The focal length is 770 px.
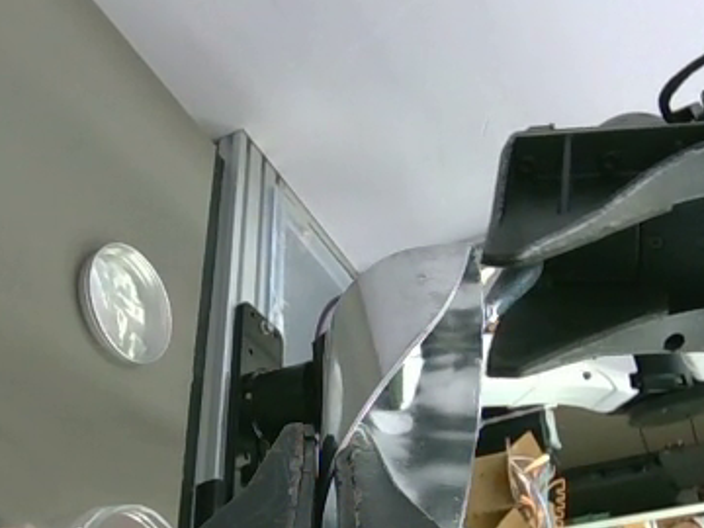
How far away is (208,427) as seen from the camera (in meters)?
0.602

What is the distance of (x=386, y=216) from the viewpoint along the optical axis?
3.106 ft

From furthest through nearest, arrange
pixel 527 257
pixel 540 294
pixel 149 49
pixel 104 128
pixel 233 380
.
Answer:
pixel 149 49 > pixel 233 380 > pixel 104 128 > pixel 540 294 > pixel 527 257

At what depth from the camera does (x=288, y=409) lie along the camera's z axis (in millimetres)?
607

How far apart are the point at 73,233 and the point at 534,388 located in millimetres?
368

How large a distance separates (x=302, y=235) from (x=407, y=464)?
0.731 meters

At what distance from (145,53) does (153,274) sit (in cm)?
24.1

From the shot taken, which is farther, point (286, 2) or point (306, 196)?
point (306, 196)

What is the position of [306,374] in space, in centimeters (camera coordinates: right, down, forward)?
(-3.8, 9.1, 61.9)

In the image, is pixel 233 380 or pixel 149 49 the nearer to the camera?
pixel 233 380

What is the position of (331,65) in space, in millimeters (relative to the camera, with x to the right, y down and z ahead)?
(-21, -190, 761)

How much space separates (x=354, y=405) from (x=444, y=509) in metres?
0.040

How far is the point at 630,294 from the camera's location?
0.295m

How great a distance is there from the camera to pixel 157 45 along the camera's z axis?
702mm

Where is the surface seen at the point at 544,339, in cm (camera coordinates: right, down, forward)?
(6.7, 2.6, 26.7)

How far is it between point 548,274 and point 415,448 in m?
0.167

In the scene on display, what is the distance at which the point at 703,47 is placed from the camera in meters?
0.770

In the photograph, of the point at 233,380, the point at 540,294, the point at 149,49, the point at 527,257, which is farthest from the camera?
the point at 149,49

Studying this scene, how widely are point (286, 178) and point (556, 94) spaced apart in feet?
0.995

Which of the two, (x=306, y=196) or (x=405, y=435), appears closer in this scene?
(x=405, y=435)

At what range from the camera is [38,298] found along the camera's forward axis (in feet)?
1.513

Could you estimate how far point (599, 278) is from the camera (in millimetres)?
307

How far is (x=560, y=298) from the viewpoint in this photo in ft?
0.964
